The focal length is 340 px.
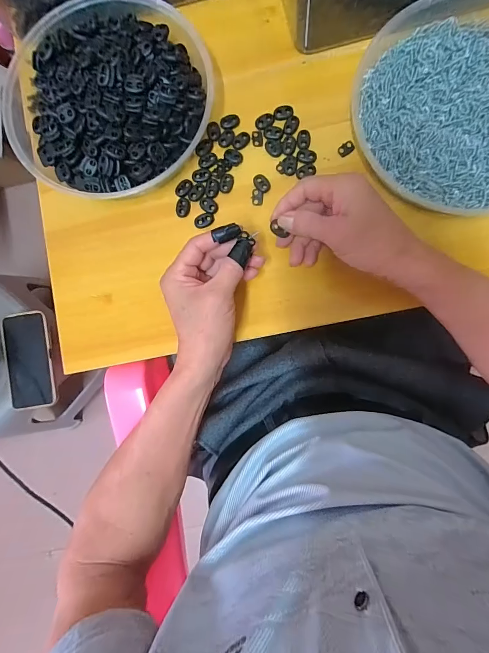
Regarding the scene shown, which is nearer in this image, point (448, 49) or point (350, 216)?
point (350, 216)

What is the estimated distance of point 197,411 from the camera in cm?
32.9

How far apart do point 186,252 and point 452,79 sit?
0.331 meters

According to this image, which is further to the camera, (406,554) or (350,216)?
(350,216)

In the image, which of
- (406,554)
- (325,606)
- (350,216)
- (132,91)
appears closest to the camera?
(325,606)

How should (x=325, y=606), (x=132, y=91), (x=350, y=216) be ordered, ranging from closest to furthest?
(x=325, y=606) < (x=350, y=216) < (x=132, y=91)

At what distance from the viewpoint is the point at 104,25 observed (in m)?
0.363

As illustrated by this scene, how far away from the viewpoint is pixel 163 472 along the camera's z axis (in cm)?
32.8

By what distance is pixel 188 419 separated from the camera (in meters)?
0.326

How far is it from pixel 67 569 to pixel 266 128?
1.588 ft

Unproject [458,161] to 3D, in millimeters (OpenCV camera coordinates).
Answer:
(222, -172, 350)

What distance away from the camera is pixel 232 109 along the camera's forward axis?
38.1cm

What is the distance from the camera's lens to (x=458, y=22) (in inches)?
13.80

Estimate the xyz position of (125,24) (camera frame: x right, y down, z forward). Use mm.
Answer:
(-132, -333, 360)

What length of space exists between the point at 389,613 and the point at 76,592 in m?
0.257

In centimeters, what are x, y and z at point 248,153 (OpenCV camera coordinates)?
(0.4, -19.6, 37.6)

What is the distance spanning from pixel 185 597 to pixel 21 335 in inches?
21.70

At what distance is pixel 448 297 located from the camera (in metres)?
0.281

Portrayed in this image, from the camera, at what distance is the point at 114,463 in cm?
32.9

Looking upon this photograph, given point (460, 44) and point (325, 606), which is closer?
point (325, 606)

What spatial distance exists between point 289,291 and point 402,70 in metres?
0.254

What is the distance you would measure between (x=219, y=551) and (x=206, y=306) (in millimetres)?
206

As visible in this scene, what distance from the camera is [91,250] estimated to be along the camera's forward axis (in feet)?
1.216
